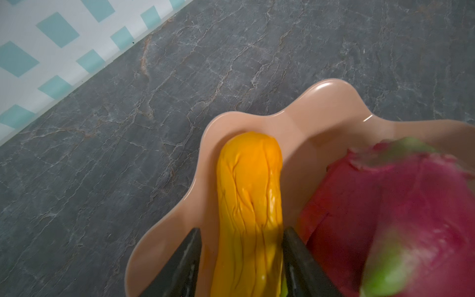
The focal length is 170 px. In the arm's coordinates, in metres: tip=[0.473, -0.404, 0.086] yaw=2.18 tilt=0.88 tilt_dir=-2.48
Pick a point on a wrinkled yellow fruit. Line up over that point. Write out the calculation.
Wrinkled yellow fruit: at (248, 268)
Spot straight below the gripper: (239, 238)
Gap right in the image: about 0.005 m
Gap up in the image: about -0.016 m
Image right, in the arm's axes = (cos(yaw), sin(yaw)) = (cos(2.18), sin(2.18)) = (-0.572, 0.820)
Image up, in the arm's axes = (-sin(yaw), cos(yaw)) = (-0.820, -0.572)
Move = gap right * image right + gap up * image up = 0.005 * (-0.572, 0.820) + (-0.016) * (-0.820, -0.572) = (0.010, 0.013) m
Goal = tip + move = (0.473, -0.404) + (0.010, 0.013) = (0.483, -0.391) m
Distance to move = sqrt(0.010^2 + 0.013^2) = 0.016 m
Lined up to begin with (within 0.02 m)? 0.016 < 0.02, so yes
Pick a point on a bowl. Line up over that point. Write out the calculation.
Bowl: at (327, 122)
Spot straight below the gripper: (239, 238)
Gap right in the image: about 0.077 m
Gap up in the image: about 0.084 m
Image right, in the arm's axes = (cos(yaw), sin(yaw)) = (cos(2.18), sin(2.18)) = (-0.572, 0.820)
Image up, in the arm's axes = (-sin(yaw), cos(yaw)) = (-0.820, -0.572)
Move = gap right * image right + gap up * image up = 0.077 * (-0.572, 0.820) + 0.084 * (-0.820, -0.572) = (-0.113, 0.015) m
Goal = tip + move = (0.473, -0.404) + (-0.113, 0.015) = (0.360, -0.389) m
Distance to move = sqrt((-0.113)^2 + 0.015^2) = 0.114 m
Lined up to begin with (within 0.02 m)? 0.114 >= 0.02, so no
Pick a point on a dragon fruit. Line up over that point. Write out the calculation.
Dragon fruit: at (386, 224)
Spot straight below the gripper: (239, 238)
Gap right in the image: about 0.071 m
Gap up in the image: about 0.007 m
Image right, in the arm's axes = (cos(yaw), sin(yaw)) = (cos(2.18), sin(2.18)) = (-0.572, 0.820)
Image up, in the arm's axes = (-sin(yaw), cos(yaw)) = (-0.820, -0.572)
Move = gap right * image right + gap up * image up = 0.071 * (-0.572, 0.820) + 0.007 * (-0.820, -0.572) = (-0.046, 0.054) m
Goal = tip + move = (0.473, -0.404) + (-0.046, 0.054) = (0.427, -0.350) m
Distance to move = sqrt((-0.046)^2 + 0.054^2) = 0.071 m
Lined up to begin with (within 0.02 m)? 0.071 >= 0.02, so no
